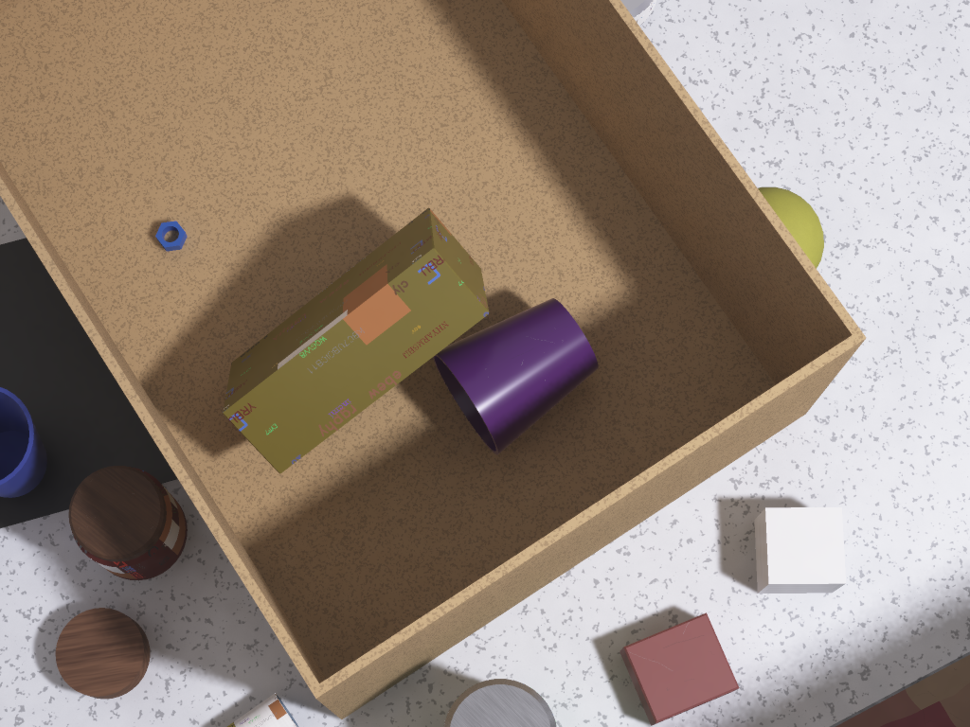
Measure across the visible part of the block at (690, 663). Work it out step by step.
Real size ≈ 6.5 cm
Edges: (634, 687), (722, 650)
Size in the image = √((722 − 634)² + (687 − 650)²) = 95 px
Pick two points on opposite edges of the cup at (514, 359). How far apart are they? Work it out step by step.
Real size ≈ 7.1 cm
Edges: (491, 325), (548, 410)
Size in the image = √((548 − 491)² + (410 − 325)²) = 102 px
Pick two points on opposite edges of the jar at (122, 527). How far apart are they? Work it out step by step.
Real size ≈ 6.6 cm
Edges: (91, 559), (163, 487)
Size in the image = √((163 − 91)² + (559 − 487)²) = 102 px
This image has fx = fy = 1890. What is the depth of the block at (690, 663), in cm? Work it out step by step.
Depth = focal length × real size / size in the image = 1890 × 6.5 / 95 = 129.3 cm
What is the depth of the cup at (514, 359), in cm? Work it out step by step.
Depth = focal length × real size / size in the image = 1890 × 7.1 / 102 = 131.6 cm
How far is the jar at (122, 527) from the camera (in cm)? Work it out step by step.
Depth = focal length × real size / size in the image = 1890 × 6.6 / 102 = 122.3 cm
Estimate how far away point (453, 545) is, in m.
1.349
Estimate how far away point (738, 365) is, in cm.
138.1
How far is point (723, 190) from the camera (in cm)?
122.9
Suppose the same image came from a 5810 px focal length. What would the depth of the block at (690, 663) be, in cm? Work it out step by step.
Depth = focal length × real size / size in the image = 5810 × 6.5 / 95 = 397.5 cm
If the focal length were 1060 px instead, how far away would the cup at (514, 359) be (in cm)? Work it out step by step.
Depth = focal length × real size / size in the image = 1060 × 7.1 / 102 = 73.8 cm
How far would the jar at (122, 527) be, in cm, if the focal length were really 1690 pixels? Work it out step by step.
Depth = focal length × real size / size in the image = 1690 × 6.6 / 102 = 109.4 cm
